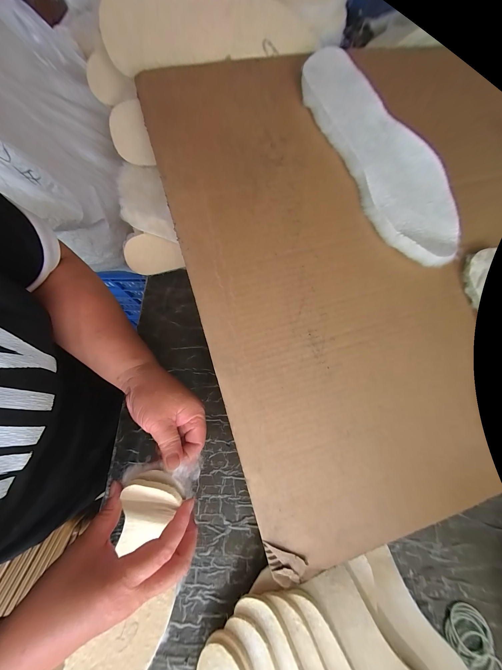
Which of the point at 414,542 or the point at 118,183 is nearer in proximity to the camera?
the point at 414,542

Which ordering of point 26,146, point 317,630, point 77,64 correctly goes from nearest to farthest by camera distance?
point 317,630 < point 26,146 < point 77,64

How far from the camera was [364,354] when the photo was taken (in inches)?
10.64

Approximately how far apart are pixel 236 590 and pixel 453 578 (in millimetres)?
266

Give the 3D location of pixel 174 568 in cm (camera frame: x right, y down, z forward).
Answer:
(-6.9, 21.0, 20.0)

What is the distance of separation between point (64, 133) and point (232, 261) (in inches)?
19.71

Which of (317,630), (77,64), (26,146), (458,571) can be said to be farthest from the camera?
(77,64)

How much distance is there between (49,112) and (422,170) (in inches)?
25.64

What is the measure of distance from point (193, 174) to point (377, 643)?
1.755ft

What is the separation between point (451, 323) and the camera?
280mm

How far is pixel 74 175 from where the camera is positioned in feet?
1.437

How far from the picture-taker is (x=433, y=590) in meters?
0.268

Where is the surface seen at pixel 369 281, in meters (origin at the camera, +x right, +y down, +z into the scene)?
(0.148, -0.067, 0.276)

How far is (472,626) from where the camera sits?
0.834ft

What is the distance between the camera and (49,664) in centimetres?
16.5

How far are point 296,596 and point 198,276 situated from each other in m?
0.361

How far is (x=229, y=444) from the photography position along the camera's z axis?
33.0 cm

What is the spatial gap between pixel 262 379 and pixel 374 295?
17.4cm

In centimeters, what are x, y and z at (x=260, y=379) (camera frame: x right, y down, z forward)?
(1.1, 5.1, 25.6)

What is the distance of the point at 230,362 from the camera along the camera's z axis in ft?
0.826

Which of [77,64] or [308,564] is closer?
[308,564]

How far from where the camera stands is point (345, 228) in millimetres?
273

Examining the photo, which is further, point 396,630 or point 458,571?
point 458,571
